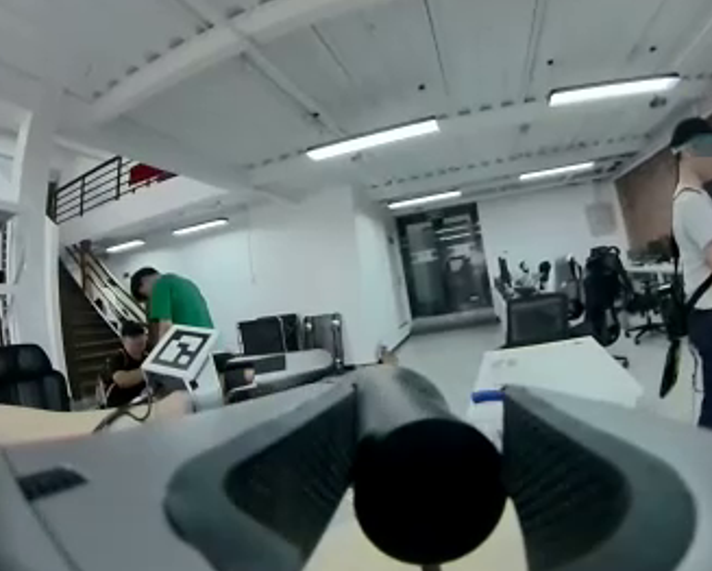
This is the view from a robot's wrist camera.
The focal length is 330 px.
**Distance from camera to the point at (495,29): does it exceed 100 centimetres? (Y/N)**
Y.

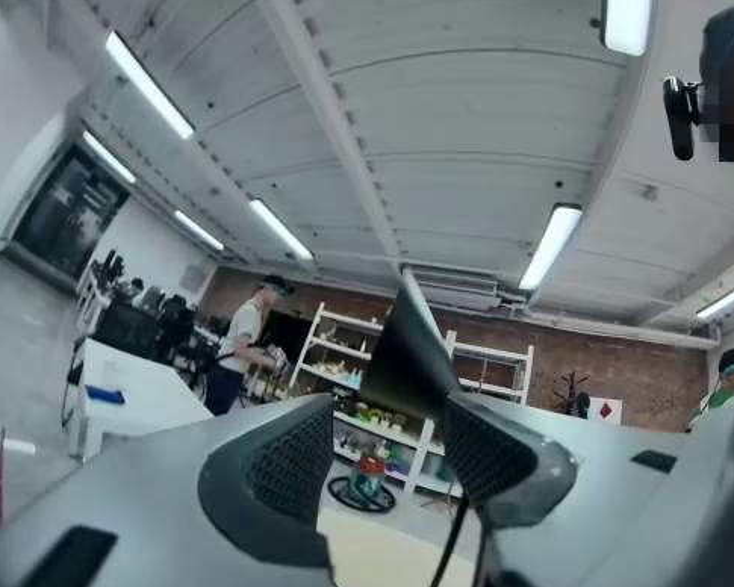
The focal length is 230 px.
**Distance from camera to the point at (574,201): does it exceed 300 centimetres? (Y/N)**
N.

